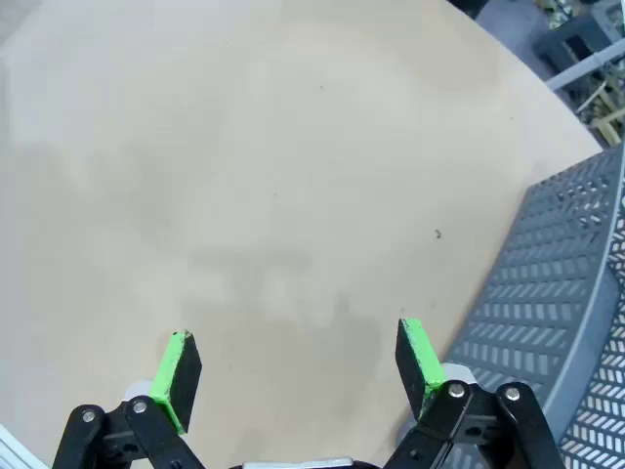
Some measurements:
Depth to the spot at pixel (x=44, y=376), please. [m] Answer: About 0.201 m
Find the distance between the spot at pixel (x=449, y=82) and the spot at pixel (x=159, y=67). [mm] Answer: About 256 mm
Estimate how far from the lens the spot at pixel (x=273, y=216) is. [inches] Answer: About 9.8 in
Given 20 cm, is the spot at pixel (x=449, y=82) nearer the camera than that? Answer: No
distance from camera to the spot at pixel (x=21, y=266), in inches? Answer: About 8.2 in
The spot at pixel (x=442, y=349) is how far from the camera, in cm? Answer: About 26.0 cm
